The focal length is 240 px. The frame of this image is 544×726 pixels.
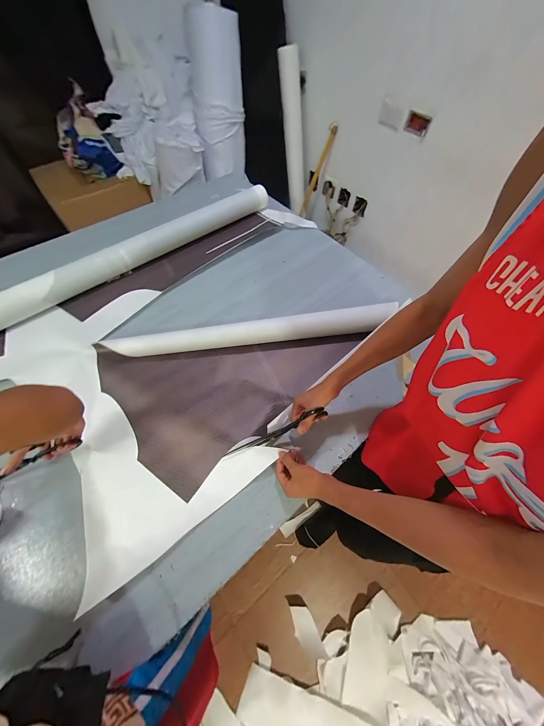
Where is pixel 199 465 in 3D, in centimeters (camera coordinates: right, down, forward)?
(-16.2, 22.8, 53.4)

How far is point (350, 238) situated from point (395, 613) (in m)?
1.905

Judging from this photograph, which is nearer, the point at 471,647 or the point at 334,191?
the point at 471,647

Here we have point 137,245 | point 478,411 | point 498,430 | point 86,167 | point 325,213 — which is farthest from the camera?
point 325,213

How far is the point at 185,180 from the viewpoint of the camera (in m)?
1.319

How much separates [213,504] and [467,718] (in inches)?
47.42

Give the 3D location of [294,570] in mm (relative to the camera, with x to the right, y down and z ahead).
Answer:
(94, 853, 989)

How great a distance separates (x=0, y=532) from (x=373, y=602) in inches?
46.60

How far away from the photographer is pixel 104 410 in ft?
1.945

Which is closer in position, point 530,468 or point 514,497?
point 530,468

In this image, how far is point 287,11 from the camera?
3.627ft

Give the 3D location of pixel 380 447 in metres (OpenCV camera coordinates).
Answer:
(0.229, 0.179, 0.509)

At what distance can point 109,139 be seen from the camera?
1.299 meters

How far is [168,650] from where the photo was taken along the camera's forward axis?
1.368ft

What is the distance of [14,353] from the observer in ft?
2.136

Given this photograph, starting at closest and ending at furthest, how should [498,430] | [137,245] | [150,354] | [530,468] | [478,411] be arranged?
[530,468], [498,430], [478,411], [150,354], [137,245]

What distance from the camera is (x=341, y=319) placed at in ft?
2.270

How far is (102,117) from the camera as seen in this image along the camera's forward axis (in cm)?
124.5

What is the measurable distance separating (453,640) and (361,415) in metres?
1.045

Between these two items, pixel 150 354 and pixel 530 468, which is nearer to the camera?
pixel 530 468

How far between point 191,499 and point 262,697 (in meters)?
0.918

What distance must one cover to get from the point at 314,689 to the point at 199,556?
0.882 m

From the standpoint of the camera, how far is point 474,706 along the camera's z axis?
802mm
